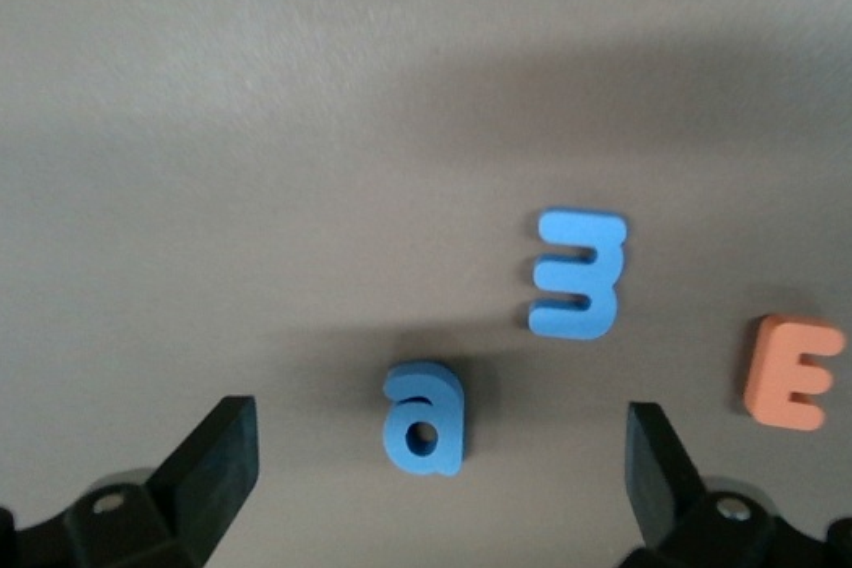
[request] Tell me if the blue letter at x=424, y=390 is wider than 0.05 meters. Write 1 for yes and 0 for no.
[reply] 0
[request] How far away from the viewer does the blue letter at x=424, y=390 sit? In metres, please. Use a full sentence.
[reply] The picture puts the blue letter at x=424, y=390 at a depth of 0.184 meters.
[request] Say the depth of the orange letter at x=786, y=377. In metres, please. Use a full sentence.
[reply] The z-distance from the camera to the orange letter at x=786, y=377 is 0.183 meters.
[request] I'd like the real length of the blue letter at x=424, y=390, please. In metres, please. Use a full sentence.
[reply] The longest visible dimension of the blue letter at x=424, y=390 is 0.034 meters.
